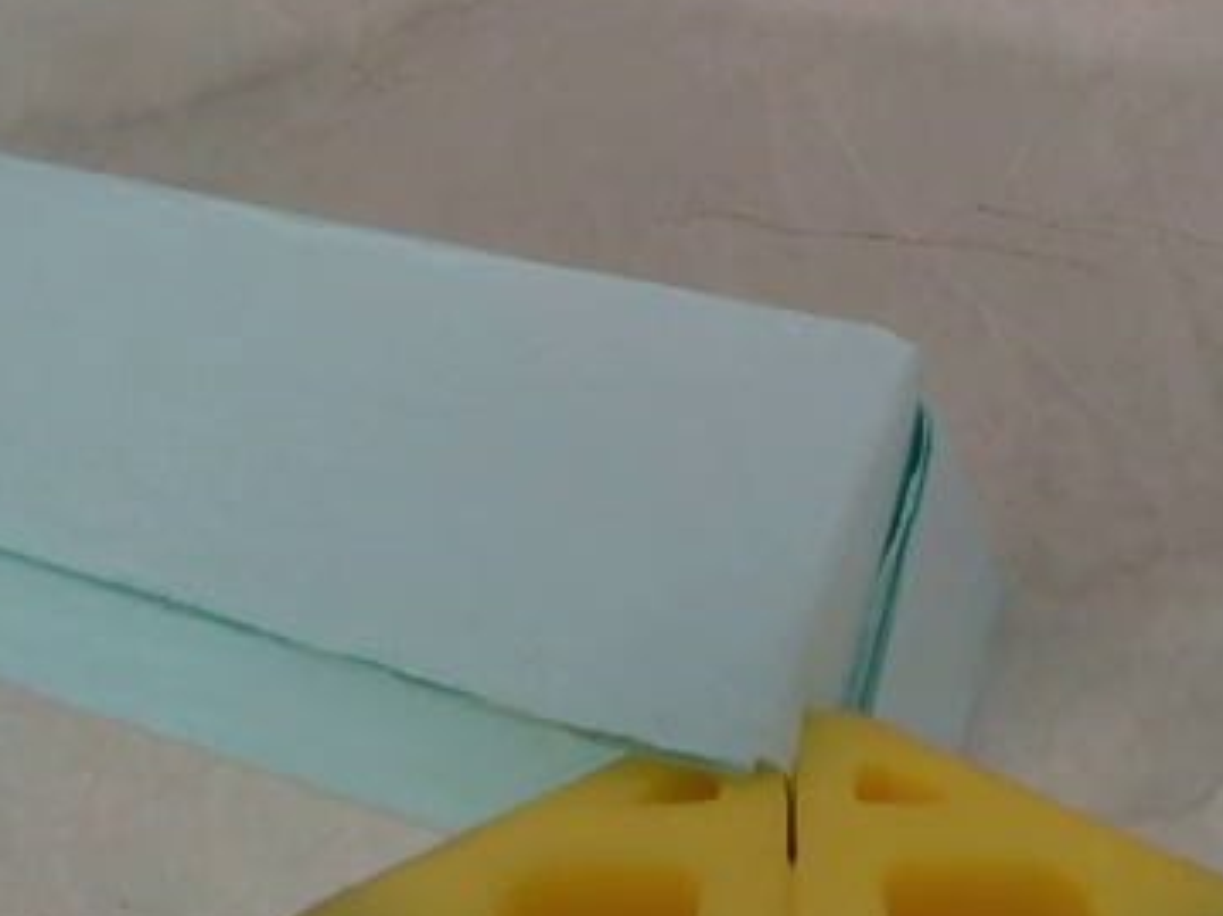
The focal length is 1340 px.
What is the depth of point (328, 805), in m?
0.206
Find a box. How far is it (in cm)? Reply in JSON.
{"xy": [403, 522], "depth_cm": 9.6}
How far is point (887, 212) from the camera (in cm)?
21.9
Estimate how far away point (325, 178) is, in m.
0.243
